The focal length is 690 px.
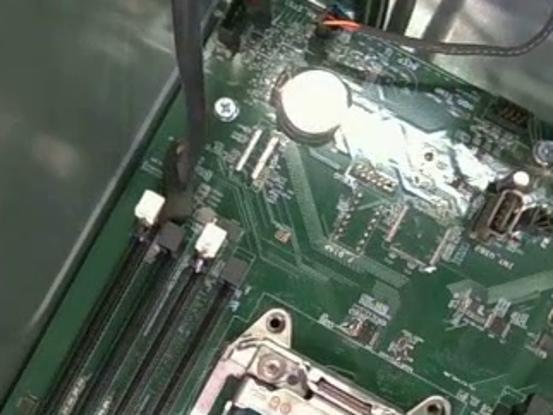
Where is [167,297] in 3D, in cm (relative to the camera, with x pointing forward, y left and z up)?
(20.8, 3.4, -2.8)

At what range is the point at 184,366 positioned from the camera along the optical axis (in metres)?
0.204

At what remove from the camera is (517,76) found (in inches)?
9.53

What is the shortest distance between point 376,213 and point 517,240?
4.4 centimetres

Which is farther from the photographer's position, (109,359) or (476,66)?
(476,66)

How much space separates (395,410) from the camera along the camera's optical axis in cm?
20.6

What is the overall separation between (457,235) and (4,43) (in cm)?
15.5

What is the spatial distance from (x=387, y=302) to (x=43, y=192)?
0.111 metres

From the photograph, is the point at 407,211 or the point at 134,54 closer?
the point at 134,54

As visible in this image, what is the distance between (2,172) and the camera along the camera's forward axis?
5.07 inches

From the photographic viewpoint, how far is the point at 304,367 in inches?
8.11

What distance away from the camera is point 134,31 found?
164 millimetres

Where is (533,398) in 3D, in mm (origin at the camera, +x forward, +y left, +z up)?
(200, -73, -55)

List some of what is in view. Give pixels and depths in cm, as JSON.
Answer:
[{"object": "cpu cover", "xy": [334, 400], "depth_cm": 20.4}]

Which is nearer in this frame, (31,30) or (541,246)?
(31,30)

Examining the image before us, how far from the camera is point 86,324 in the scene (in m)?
0.204

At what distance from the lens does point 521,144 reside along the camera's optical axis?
22.5 centimetres

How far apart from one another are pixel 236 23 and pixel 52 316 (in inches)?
4.30
